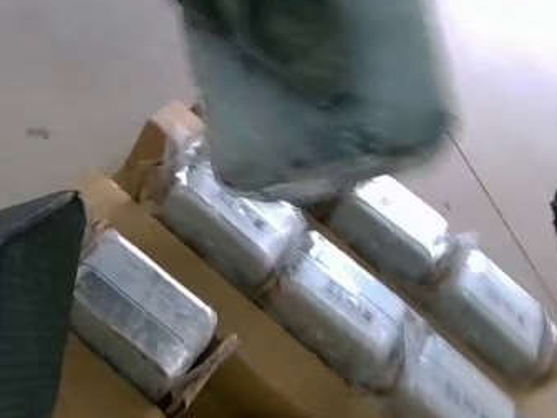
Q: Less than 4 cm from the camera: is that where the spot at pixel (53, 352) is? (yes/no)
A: No.
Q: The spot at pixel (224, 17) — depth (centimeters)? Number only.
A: 12.1
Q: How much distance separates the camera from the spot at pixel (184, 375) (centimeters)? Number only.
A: 17.8
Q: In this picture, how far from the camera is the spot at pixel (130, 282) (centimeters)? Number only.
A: 17.7
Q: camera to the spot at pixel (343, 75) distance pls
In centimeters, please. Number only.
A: 12.2
